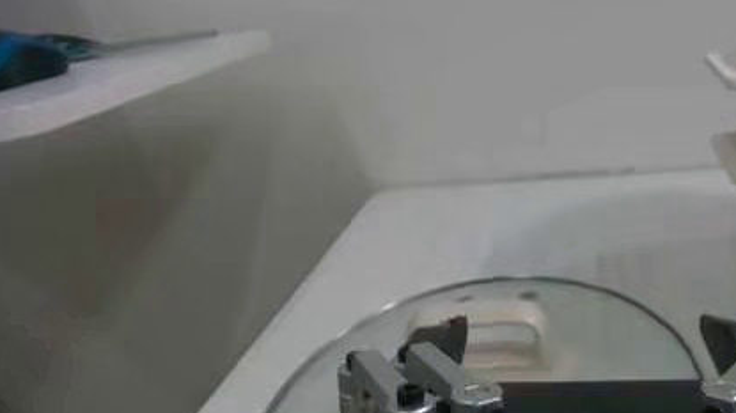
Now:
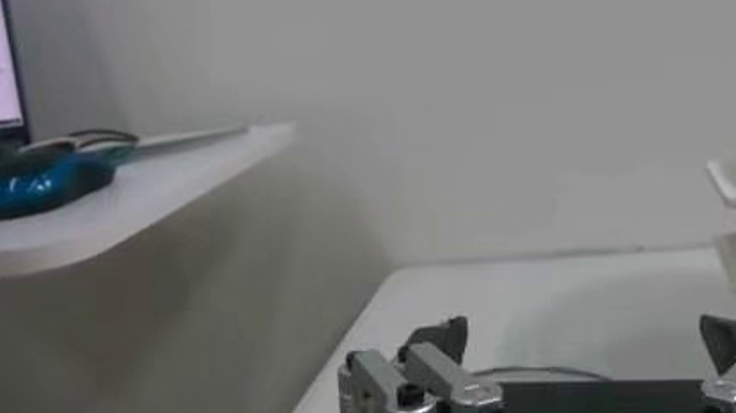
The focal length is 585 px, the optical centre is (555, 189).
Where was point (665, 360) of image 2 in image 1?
[656, 272]
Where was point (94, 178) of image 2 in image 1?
[43, 63]
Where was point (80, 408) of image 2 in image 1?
[59, 334]
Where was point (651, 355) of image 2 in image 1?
[641, 267]
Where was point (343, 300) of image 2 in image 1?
[325, 224]
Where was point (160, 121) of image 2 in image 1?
[128, 26]
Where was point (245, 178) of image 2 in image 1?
[219, 94]
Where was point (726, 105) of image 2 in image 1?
[723, 19]
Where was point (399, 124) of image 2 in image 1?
[381, 37]
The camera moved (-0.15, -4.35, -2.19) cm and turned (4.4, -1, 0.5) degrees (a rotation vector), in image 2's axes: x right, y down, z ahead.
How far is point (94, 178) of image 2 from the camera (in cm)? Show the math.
In image 1: (43, 63)
Lens distortion: small
Corrected for the turn = (43, 63) rotated by (-4.4, 1, -0.5) degrees = (66, 115)
Parallax in y = 115 − 178 = -63 px
Pixels from centre = 115 − 189 = -74 px
Depth = (focal length × move down − pixels from centre × move ahead) ÷ parallax = (585 × (-4.35) − (-74) × (-2.19)) ÷ (-63) = (-2544.75 − 162.06) ÷ (-63) = -2706.81 ÷ (-63) = 43.0 cm
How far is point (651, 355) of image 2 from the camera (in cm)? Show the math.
In image 1: (641, 267)
Lens distortion: small
Corrected for the turn = (641, 267) rotated by (-4.4, 1, -0.5) degrees = (654, 313)
Parallax in y = 313 − 355 = -42 px
Pixels from centre = 313 − 189 = 124 px
Depth = (focal length × move down − pixels from centre × move ahead) ÷ parallax = (585 × (-4.35) − 124 × (-2.19)) ÷ (-42) = (-2544.75 − (-271.56)) ÷ (-42) = -2273.19 ÷ (-42) = 54.1 cm
